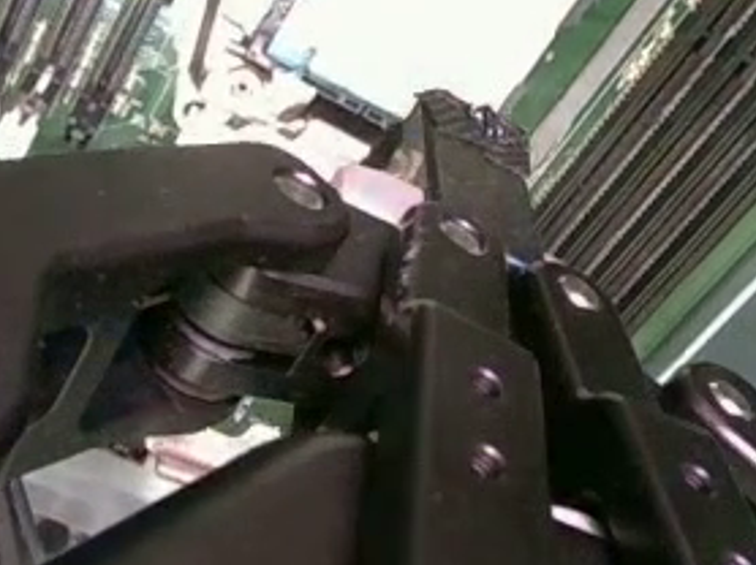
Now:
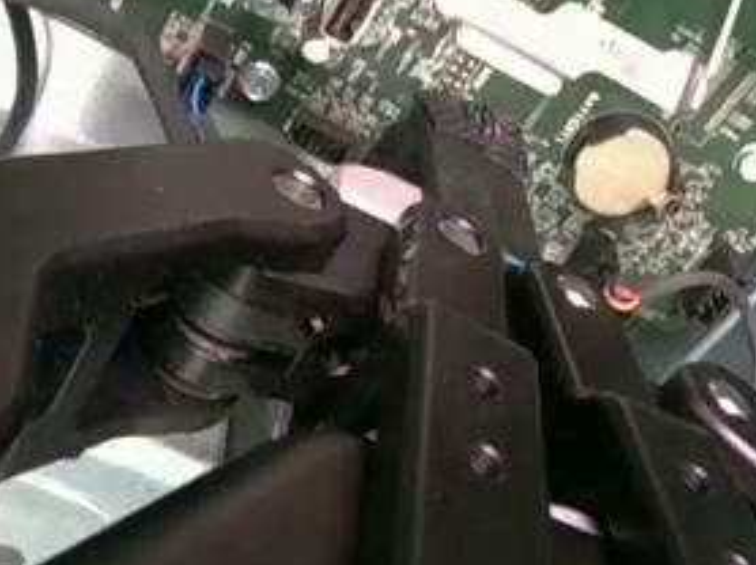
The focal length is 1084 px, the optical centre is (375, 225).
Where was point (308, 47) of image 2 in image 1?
hidden
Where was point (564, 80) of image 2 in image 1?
hidden
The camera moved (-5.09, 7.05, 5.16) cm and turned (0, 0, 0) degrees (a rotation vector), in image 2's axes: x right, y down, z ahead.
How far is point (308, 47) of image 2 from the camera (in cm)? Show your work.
In image 1: hidden, so can't triangulate
Depth by eye ~ 19.6 cm
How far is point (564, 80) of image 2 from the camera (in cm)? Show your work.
In image 1: hidden, so can't triangulate
Depth by eye ~ 21.0 cm
